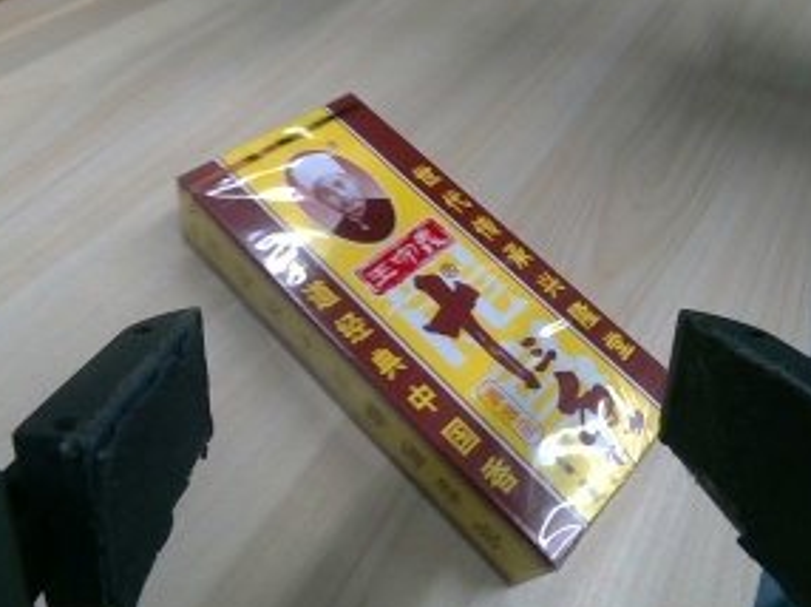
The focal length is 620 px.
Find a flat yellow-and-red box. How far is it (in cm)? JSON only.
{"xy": [421, 307], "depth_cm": 14.2}
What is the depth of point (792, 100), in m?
0.270
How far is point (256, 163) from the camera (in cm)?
15.4
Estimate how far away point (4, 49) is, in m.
0.187
